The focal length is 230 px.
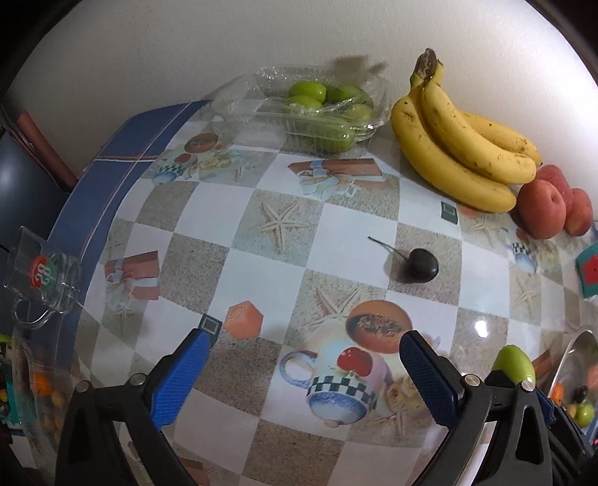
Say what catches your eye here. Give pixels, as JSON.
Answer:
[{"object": "green fruit", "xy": [514, 365]}]

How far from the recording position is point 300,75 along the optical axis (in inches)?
9.11

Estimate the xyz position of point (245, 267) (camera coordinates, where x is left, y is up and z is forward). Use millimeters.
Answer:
(46, -3, 179)

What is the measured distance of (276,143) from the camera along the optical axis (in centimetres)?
23.4

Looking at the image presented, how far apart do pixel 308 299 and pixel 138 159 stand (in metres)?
0.329

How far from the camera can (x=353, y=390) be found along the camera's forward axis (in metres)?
0.143

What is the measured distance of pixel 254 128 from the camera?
0.749 feet

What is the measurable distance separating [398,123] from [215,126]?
0.764 feet

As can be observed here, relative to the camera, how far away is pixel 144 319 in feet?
0.556

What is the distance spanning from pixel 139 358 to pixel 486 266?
0.330 meters

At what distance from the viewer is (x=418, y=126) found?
0.170 meters

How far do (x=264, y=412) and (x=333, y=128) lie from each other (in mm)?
244

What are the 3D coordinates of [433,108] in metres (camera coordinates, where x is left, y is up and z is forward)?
(-0.120, 0.142, 0.149)

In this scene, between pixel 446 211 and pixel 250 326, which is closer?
pixel 250 326

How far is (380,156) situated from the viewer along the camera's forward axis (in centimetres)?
21.9

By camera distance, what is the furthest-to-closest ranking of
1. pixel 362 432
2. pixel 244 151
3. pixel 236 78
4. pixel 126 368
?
1. pixel 236 78
2. pixel 244 151
3. pixel 126 368
4. pixel 362 432

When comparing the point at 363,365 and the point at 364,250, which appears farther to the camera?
the point at 364,250

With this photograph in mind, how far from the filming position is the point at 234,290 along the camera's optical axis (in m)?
0.174
